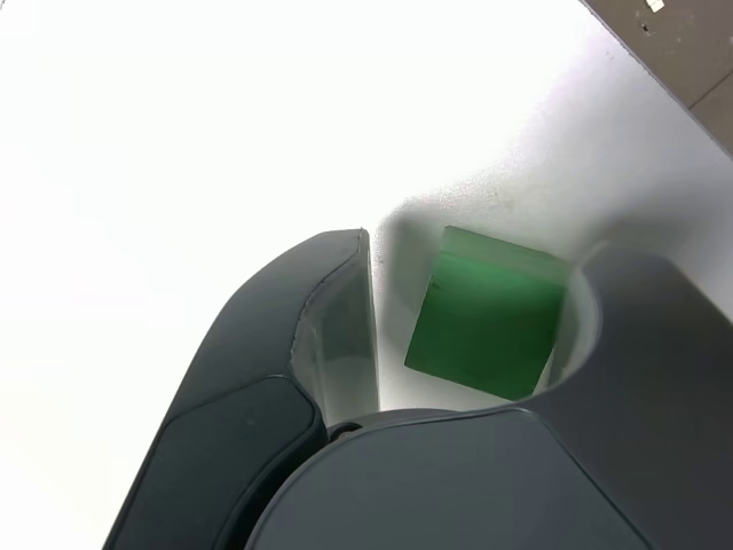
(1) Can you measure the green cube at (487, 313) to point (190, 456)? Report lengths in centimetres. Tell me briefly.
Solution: About 8.8 centimetres apart.
